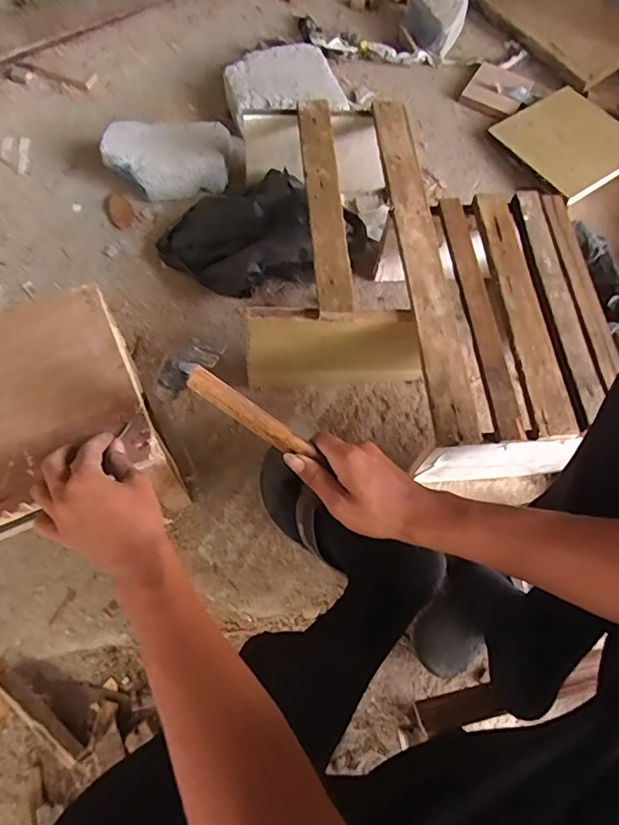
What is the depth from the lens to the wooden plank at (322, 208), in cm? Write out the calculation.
Edges: (314, 101), (337, 316)
Real span parallel to the image plane ≈ 29.2 cm
Span in the image = √((337 - 314)² + (316 - 101)²) = 216 px
Focal length ≈ 520 px
Distance from the camera = focal length × real span / span in the image = 520 × 29.2 / 216 = 70.3 cm
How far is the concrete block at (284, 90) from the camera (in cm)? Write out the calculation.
Edges: (226, 101), (336, 78)
Real span parallel to the image plane ≈ 20.9 cm
Span in the image = √((336 - 226)² + (101 - 78)²) = 112 px
Distance from the camera = focal length × real span / span in the image = 520 × 20.9 / 112 = 97.0 cm
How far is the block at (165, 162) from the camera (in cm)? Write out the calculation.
Edges: (99, 147), (232, 148)
Real span parallel to the image plane ≈ 22.4 cm
Span in the image = √((232 - 99)² + (148 - 147)²) = 133 px
Distance from the camera = focal length × real span / span in the image = 520 × 22.4 / 133 = 87.6 cm
